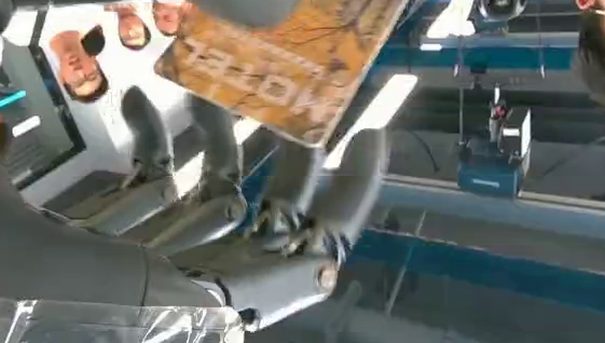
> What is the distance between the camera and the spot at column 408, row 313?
2.272 m.
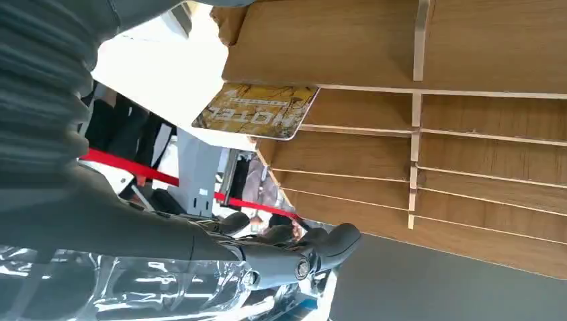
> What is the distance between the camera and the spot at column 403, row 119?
0.142 m.
